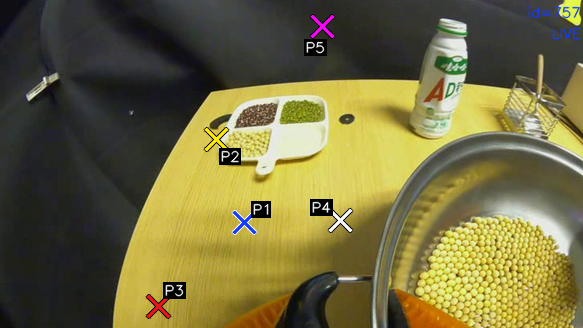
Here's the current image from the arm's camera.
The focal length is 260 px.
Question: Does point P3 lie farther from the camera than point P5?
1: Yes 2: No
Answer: 2

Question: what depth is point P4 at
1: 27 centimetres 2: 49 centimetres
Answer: 1

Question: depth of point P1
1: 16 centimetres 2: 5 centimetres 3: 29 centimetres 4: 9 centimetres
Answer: 3

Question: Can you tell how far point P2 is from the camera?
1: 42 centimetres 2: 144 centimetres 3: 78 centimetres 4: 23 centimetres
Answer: 1

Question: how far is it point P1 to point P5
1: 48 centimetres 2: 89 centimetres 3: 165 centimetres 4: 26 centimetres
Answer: 1

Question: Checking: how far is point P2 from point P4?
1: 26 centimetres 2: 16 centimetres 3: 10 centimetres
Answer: 1

